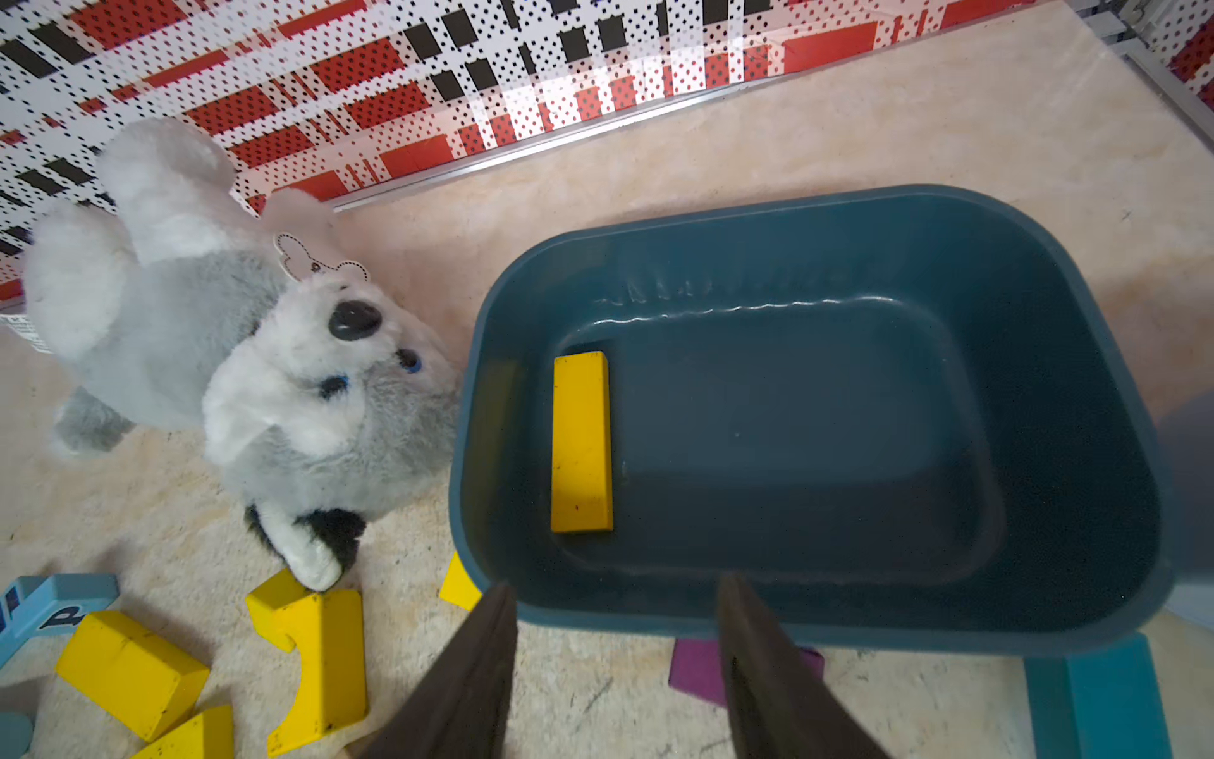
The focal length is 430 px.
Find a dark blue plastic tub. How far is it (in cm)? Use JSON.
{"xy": [882, 433], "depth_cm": 20.5}
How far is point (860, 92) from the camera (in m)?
0.301
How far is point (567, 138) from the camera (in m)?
0.363
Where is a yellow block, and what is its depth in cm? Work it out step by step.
Location: (579, 372)
Opposite edges: (581, 353), (581, 530)
Apparent span = 530 − 353 = 177 px
Actual span ≈ 8.9 cm
Distance = focal length × actual span / apparent span = 430 × 8.9 / 177 = 21.6 cm
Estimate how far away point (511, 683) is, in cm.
9.6
